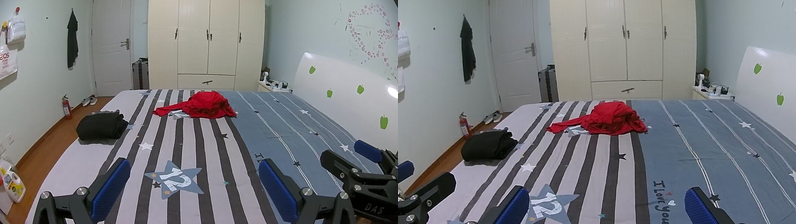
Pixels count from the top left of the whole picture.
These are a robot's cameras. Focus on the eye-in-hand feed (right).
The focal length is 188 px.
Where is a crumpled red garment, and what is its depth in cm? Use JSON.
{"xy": [606, 118], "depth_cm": 90.5}
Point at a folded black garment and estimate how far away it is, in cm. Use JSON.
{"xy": [488, 147], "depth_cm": 72.8}
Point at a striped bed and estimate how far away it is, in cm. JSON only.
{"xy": [711, 154], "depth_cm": 72.6}
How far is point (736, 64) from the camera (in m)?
1.36
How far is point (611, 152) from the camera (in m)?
0.78
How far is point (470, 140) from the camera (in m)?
0.78
